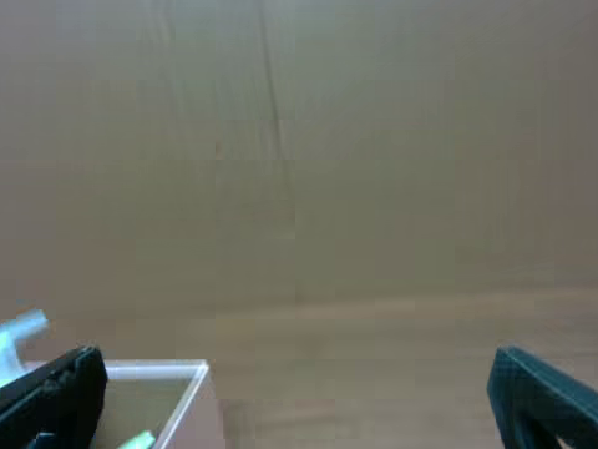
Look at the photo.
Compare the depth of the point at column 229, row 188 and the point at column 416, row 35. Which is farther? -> point at column 229, row 188
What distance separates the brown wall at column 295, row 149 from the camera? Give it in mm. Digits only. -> 589
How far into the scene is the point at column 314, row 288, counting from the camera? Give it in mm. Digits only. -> 649
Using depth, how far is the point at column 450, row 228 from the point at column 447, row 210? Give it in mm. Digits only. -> 29
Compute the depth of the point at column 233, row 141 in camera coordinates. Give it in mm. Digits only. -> 596
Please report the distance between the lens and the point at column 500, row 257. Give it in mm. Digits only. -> 597
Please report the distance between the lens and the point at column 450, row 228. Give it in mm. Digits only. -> 594
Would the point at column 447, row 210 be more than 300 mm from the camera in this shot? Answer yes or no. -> Yes.
